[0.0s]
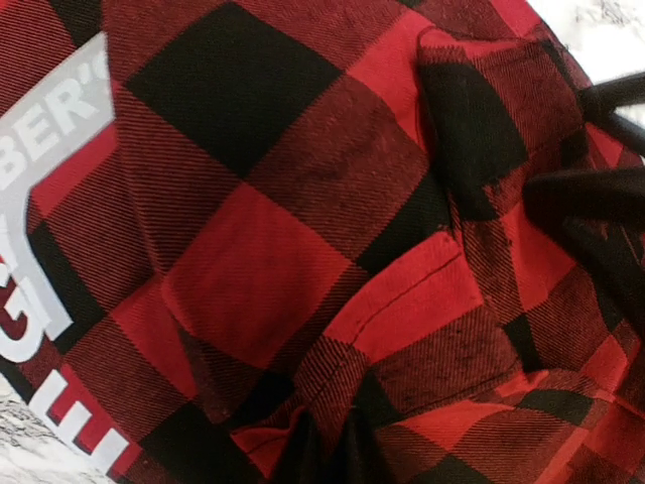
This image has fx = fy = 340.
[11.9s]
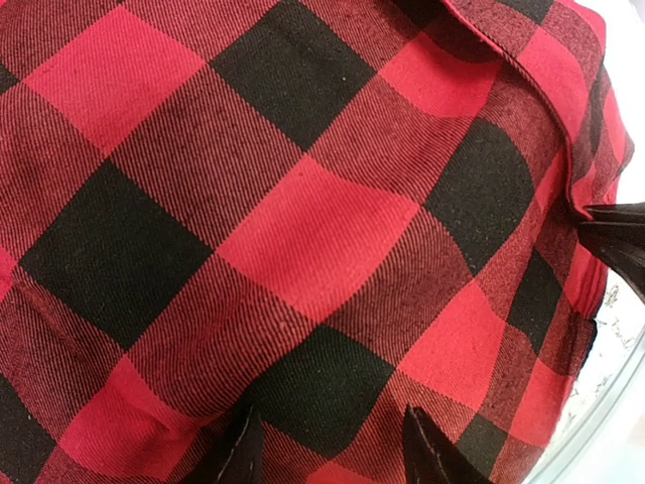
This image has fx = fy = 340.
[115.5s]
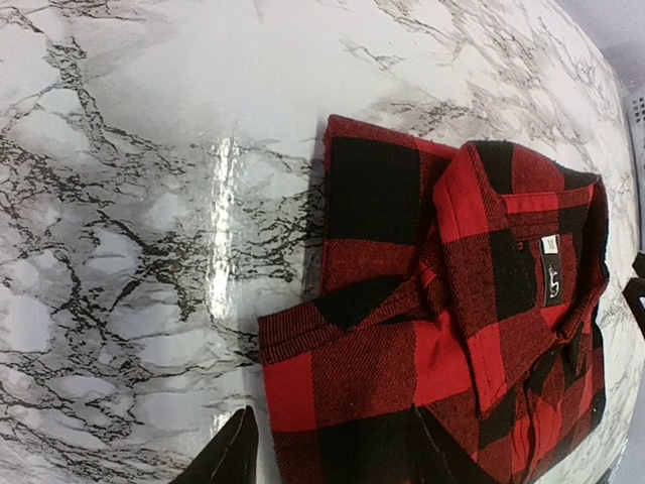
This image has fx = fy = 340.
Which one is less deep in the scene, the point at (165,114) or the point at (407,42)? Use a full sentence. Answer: Of the point at (165,114) and the point at (407,42), the shallower in depth is the point at (165,114).
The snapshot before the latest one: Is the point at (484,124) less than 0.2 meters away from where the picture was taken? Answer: Yes
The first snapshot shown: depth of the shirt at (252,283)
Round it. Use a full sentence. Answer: The distance from the camera to the shirt at (252,283) is 0.08 meters.
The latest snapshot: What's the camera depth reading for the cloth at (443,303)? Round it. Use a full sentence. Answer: Seen from the camera, the cloth at (443,303) lies at a depth of 0.12 meters.
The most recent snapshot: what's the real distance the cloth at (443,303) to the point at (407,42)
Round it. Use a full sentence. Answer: The cloth at (443,303) and the point at (407,42) are 0.14 meters apart.
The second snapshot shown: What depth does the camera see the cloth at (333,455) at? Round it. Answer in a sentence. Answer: The distance from the camera to the cloth at (333,455) comes out to 0.09 meters.
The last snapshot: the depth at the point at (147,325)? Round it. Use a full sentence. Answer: The range from the camera to the point at (147,325) is 0.11 meters.
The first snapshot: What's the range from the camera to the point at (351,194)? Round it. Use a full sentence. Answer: Seen from the camera, the point at (351,194) lies at a depth of 0.09 meters.
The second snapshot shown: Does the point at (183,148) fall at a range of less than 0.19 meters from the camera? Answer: Yes
